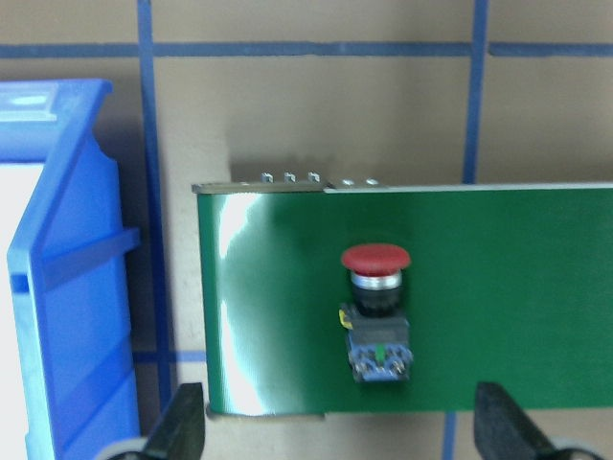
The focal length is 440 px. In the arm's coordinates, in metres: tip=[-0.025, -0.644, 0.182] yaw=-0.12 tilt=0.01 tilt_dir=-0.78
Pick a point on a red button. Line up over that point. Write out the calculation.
Red button: at (375, 307)
Where the gripper would land: (328, 299)
Offset right in the picture ~ 0.029 m
Offset up in the picture ~ -0.003 m
Picture right, in the arm's axes = (cos(yaw), sin(yaw)) = (cos(-0.12), sin(-0.12)) = (0.993, -0.120)
Picture up, in the arm's axes = (-sin(yaw), cos(yaw)) = (0.120, 0.993)
Move = offset right * picture right + offset up * picture up = 0.029 * (0.993, -0.120) + (-0.003) * (0.120, 0.993) = (0.028, -0.006) m
New position = tip + move = (-0.025, -0.644) + (0.028, -0.006) = (0.003, -0.650) m
Distance to move = sqrt(0.028**2 + (-0.006)**2) = 0.029 m
Lined up to begin with (within 0.02 m)? 0.029 >= 0.02, so no
